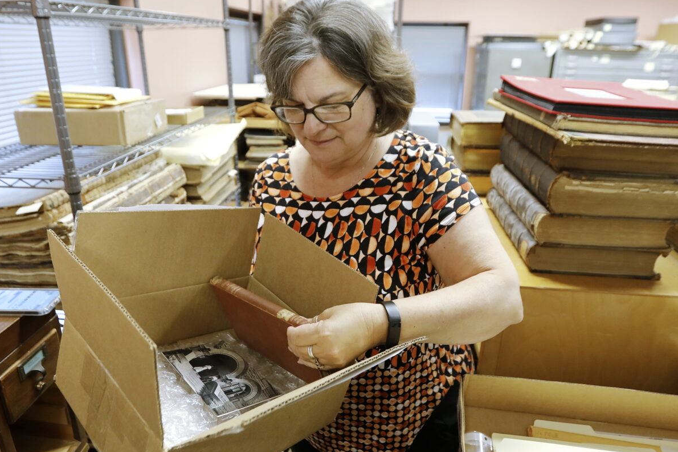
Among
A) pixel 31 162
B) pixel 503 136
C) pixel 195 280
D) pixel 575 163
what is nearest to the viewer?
pixel 195 280

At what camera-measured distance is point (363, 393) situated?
36.6 inches

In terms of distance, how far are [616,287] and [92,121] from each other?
1.56m

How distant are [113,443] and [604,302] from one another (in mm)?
1082

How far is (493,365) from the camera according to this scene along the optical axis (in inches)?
48.3

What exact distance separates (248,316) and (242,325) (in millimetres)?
64

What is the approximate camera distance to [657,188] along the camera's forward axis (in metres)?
1.06

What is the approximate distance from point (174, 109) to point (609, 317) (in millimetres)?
2146

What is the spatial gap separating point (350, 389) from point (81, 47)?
195 cm

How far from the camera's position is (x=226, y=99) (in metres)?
3.08

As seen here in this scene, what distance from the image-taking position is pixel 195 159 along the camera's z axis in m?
2.04

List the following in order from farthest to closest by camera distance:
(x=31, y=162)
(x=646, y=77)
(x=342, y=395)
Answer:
1. (x=646, y=77)
2. (x=31, y=162)
3. (x=342, y=395)

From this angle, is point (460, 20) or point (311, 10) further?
point (460, 20)

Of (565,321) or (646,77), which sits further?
(646,77)

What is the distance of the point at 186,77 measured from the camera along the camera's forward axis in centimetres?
284

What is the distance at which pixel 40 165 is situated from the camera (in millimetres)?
1462

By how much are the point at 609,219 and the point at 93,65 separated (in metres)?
2.17

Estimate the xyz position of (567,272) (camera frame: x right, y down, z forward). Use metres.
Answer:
(0.59, 0.12, 1.20)

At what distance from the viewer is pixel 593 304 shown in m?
1.14

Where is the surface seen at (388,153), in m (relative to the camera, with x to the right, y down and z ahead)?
(0.10, -0.15, 0.96)

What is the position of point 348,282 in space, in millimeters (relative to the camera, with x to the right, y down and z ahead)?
(15, 85, 702)

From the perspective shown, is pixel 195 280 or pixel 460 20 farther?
pixel 460 20

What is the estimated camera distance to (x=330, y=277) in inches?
28.6
